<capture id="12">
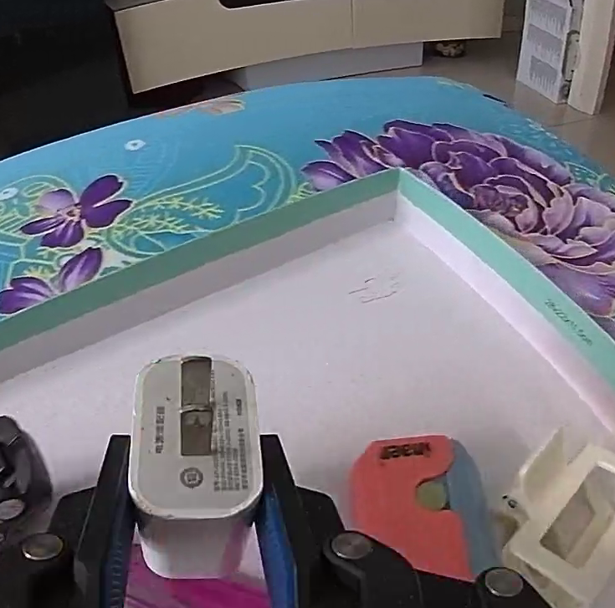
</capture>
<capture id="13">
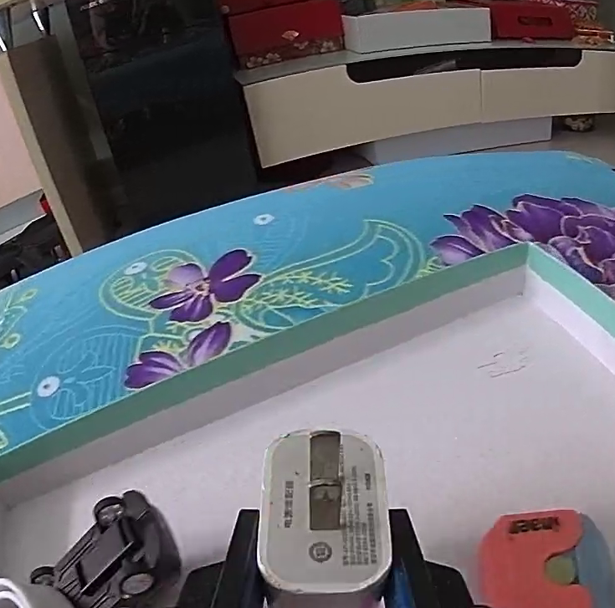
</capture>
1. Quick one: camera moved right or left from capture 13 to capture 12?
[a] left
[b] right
[b] right
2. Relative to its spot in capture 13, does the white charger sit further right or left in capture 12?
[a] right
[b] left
[b] left
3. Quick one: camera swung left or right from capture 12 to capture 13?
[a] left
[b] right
[a] left
